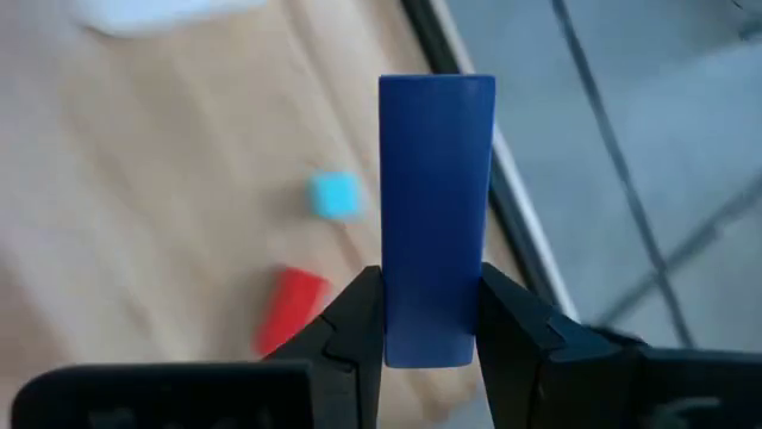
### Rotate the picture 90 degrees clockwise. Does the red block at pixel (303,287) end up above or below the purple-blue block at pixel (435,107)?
Above.

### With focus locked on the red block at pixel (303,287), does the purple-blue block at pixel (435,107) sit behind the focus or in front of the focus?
In front of the focus.

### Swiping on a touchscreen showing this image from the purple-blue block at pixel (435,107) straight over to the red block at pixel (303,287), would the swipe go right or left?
Left.

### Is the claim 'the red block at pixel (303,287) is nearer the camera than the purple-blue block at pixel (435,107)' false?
Yes.

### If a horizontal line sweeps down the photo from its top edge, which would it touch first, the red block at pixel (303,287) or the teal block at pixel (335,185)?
The teal block.

